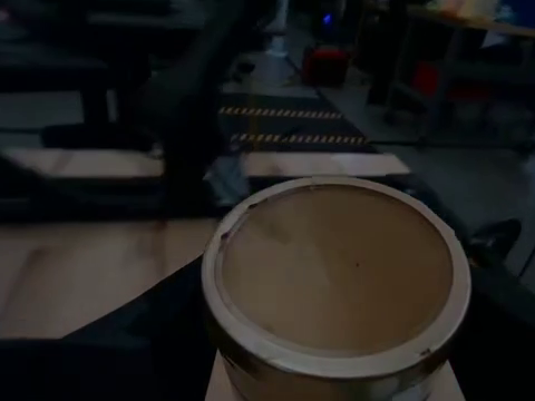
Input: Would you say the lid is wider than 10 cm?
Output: no
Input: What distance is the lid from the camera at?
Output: 9.4 cm
